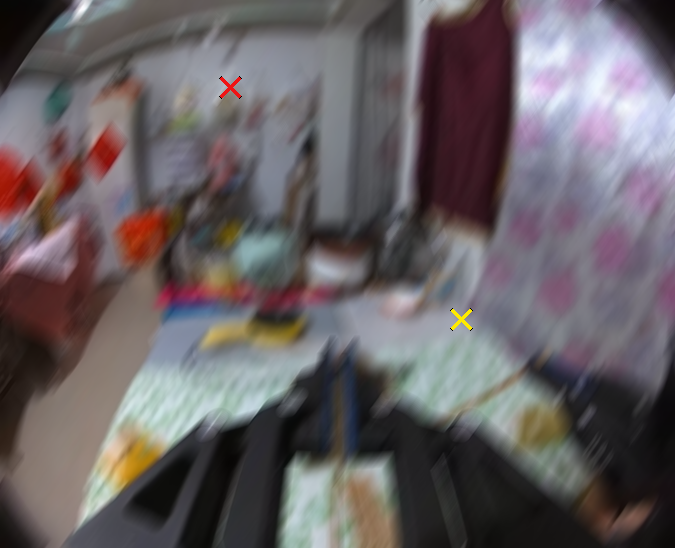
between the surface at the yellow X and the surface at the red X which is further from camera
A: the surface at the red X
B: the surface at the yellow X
A: the surface at the red X
